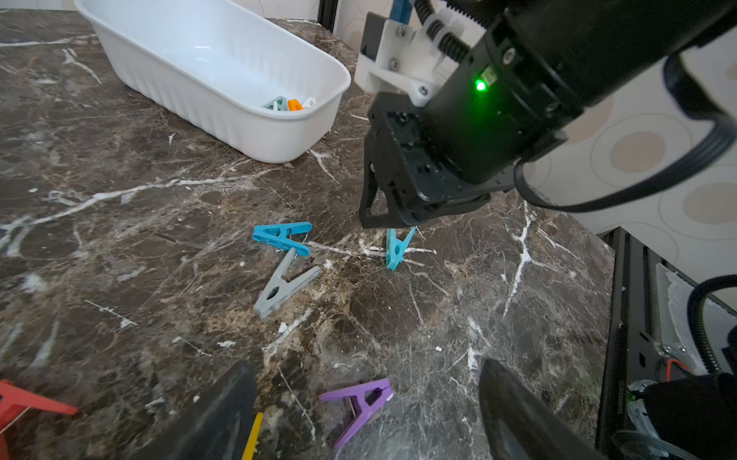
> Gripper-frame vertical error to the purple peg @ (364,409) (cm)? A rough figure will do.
8cm down
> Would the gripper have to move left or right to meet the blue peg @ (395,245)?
right
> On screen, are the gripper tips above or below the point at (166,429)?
above
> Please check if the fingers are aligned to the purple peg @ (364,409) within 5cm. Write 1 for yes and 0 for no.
0
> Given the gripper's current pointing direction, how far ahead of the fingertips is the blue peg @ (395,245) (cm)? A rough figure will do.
15cm
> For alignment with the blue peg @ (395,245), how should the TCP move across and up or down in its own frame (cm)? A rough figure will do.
3cm right / 4cm down
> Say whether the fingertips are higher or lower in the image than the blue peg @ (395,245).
lower
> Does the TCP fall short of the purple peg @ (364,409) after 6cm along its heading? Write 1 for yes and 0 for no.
0
